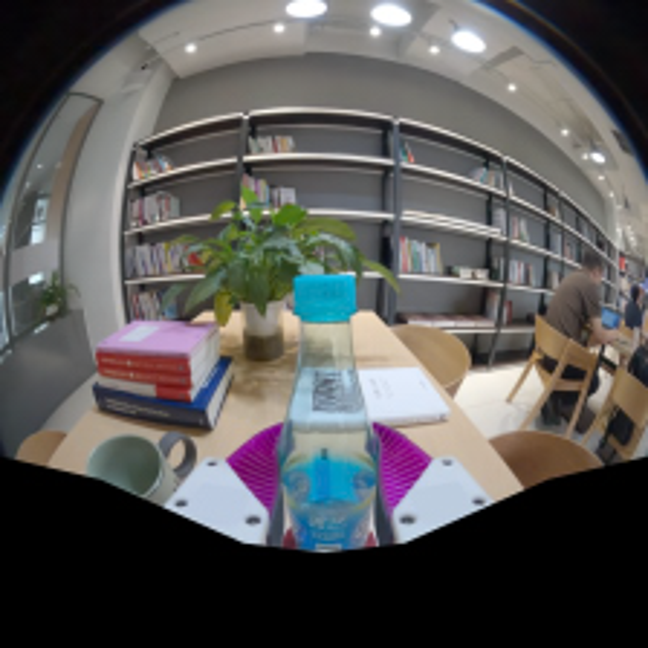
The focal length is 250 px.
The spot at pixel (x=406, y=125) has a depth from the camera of 1.41 meters.
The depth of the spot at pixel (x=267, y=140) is 1.46 meters.
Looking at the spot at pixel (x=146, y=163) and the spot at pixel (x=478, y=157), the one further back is the spot at pixel (x=478, y=157).
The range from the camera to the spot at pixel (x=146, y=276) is 1.65 meters.
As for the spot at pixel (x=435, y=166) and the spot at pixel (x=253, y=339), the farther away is the spot at pixel (x=435, y=166).
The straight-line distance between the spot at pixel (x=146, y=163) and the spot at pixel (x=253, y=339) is 2.14 meters.
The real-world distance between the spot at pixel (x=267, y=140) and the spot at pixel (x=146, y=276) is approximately 1.42 meters.
